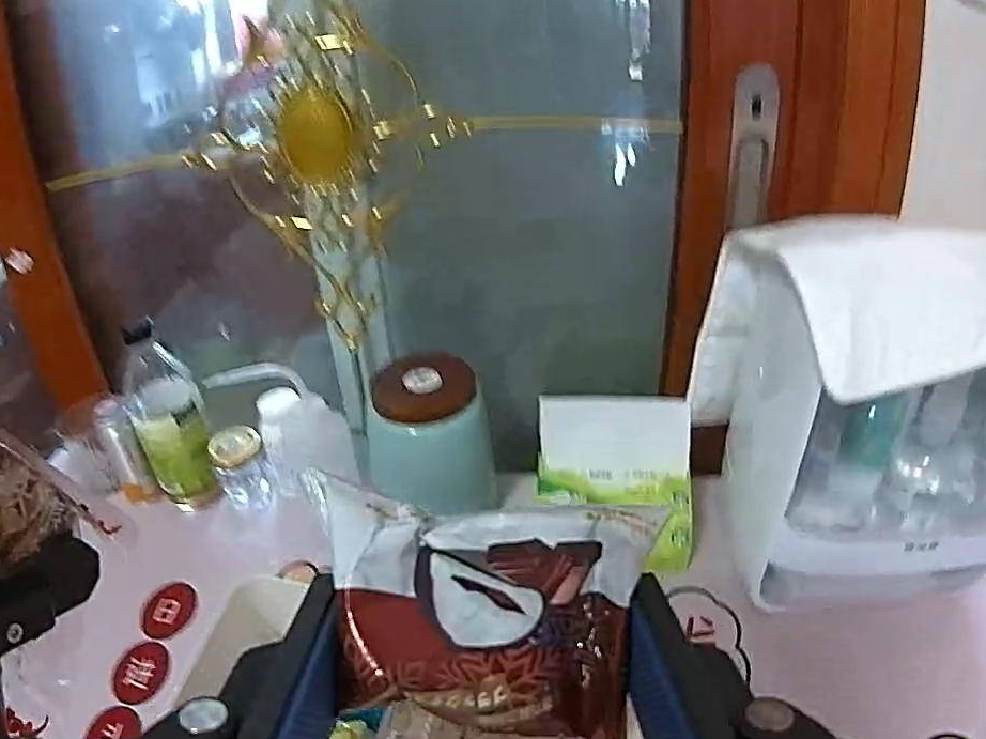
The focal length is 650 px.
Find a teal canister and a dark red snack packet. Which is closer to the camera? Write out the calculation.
Teal canister: pixel (430, 447), depth ≈ 50.5 cm
Dark red snack packet: pixel (495, 620), depth ≈ 10.3 cm
Depths: 10.3 < 50.5
Closer: dark red snack packet
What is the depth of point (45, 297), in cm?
56.7
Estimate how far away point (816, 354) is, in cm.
31.3
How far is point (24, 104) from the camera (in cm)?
46.2
